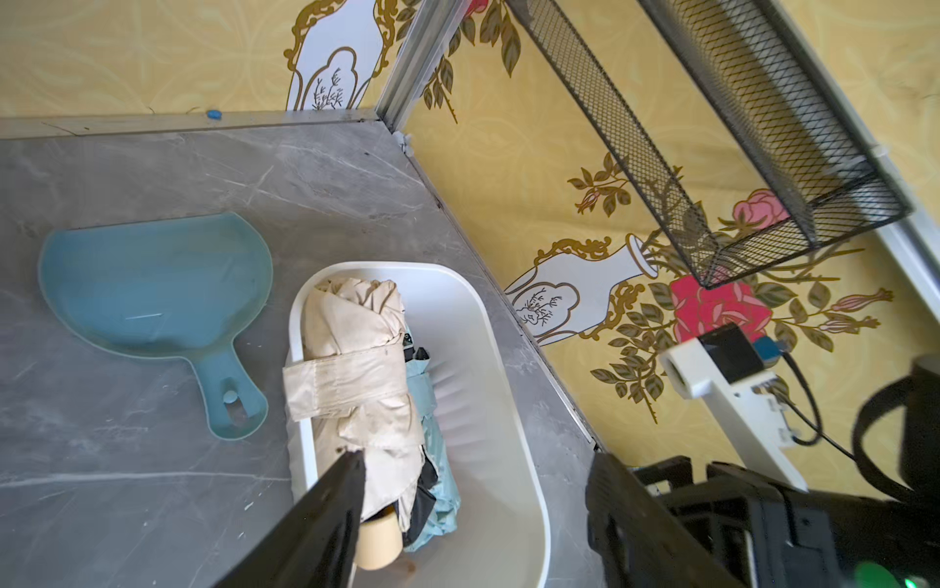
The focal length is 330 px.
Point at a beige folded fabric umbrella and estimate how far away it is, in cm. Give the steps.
Location: (356, 366)
Edges: (291, 417), (411, 398)
Size in pixels = √((411 - 291)² + (417 - 398)²) = 121 px
Real size ≈ 6.8 cm
Depth = focal length × real size / size in pixels = 330 × 6.8 / 121 = 18.5 cm
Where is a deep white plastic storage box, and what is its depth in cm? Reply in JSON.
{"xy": [473, 407], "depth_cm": 31.4}
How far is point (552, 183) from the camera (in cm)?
47.9
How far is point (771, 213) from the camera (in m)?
0.348
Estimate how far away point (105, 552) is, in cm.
20.9
